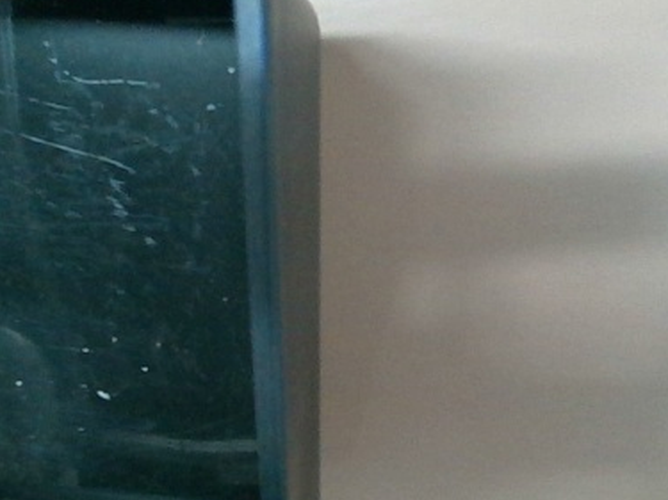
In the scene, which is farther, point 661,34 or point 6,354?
point 6,354

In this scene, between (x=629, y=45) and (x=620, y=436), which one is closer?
(x=629, y=45)

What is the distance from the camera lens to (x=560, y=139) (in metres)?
0.232

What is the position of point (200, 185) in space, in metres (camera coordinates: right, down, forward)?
(-0.043, -0.020, 0.226)

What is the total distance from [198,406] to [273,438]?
0.464ft

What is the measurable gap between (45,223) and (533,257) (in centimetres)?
16.9

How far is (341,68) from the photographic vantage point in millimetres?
237

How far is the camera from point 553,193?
0.772 feet

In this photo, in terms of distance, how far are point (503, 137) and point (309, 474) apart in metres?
0.131

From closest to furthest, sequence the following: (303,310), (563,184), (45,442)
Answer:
(303,310)
(563,184)
(45,442)

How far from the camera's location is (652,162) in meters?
0.229

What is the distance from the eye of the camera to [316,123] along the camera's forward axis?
20.1 cm

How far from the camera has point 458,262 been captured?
24.4 centimetres

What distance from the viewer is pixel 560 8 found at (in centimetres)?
22.4

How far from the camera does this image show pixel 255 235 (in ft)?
0.333

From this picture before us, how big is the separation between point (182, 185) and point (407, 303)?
0.290ft

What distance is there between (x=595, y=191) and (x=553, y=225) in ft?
0.058

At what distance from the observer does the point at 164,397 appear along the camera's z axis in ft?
0.806

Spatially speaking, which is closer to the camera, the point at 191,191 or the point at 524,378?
the point at 191,191

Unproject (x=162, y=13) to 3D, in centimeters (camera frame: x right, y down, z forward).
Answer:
(-5.1, -7.1, 21.2)

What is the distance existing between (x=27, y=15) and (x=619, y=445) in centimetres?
25.0

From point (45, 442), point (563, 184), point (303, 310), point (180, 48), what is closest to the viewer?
point (303, 310)

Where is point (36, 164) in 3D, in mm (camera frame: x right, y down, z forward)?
(-99, -28, 232)
